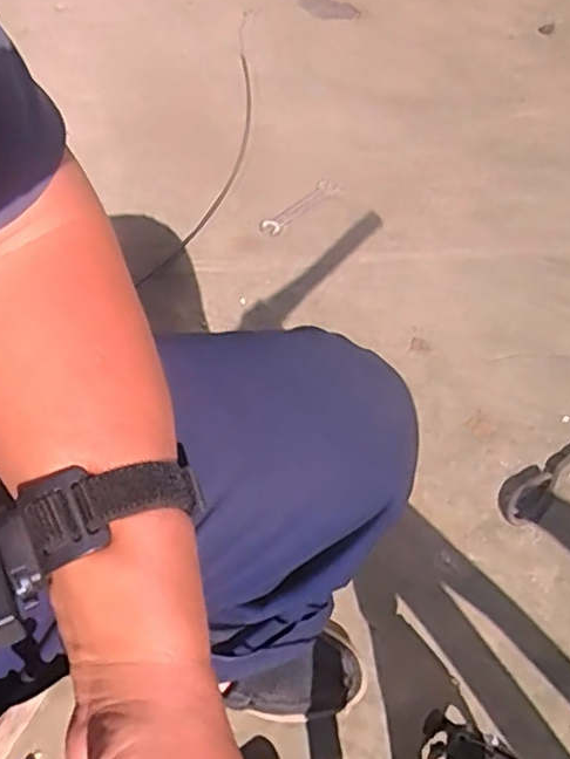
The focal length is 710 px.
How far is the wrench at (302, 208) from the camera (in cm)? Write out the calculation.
Edge pixels: (262, 233), (334, 184)
True size across the view ≈ 13.8 cm
Size in pixels = √((334 − 262)² + (233 − 184)²) = 87 px
Depth = focal length × true size ÷ size in pixels = 710 × 13.8 ÷ 87 = 112.6 cm
